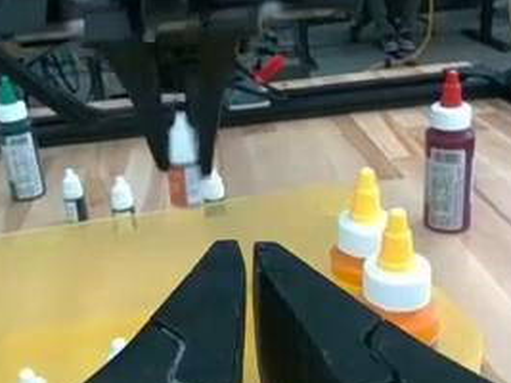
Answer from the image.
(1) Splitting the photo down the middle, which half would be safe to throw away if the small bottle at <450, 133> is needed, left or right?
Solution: Left
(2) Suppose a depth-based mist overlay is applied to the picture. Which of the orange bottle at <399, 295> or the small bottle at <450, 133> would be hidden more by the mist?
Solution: The small bottle
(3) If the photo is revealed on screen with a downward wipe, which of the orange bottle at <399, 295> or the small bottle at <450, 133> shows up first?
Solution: The small bottle
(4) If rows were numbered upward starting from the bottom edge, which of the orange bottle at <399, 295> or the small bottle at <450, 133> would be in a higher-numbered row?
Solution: The small bottle
